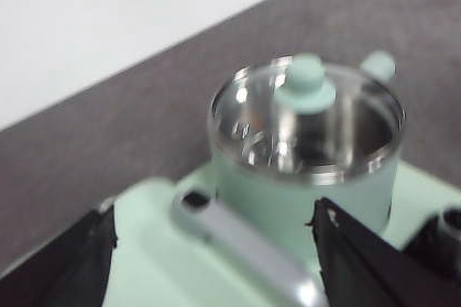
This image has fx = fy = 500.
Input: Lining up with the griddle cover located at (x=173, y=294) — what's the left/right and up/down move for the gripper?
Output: Left 2.9 cm, then down 17.9 cm.
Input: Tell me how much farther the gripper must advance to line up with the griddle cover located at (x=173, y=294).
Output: Roughly 17.2 cm.
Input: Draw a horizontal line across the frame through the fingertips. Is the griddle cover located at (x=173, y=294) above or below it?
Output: Below.
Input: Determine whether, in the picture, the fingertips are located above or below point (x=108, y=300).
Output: Above.
